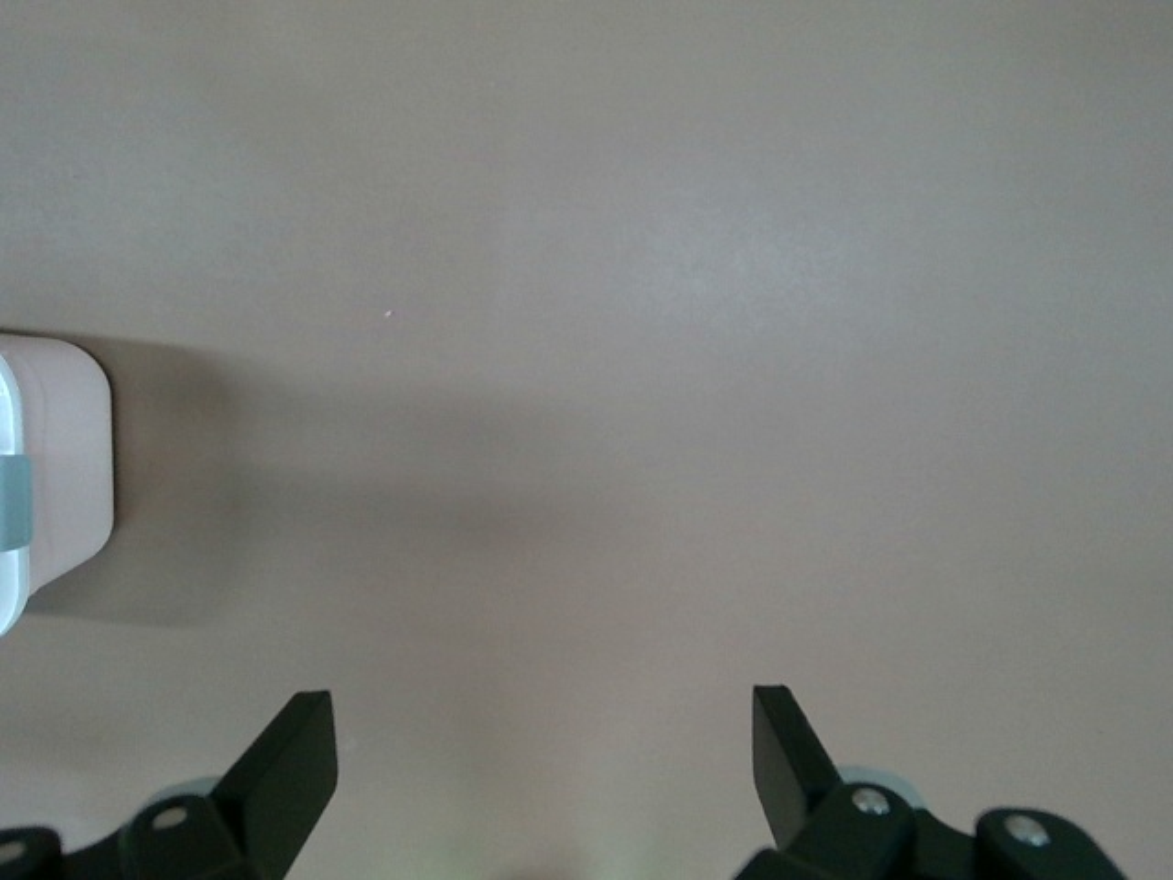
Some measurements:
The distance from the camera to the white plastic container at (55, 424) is 52.1cm.
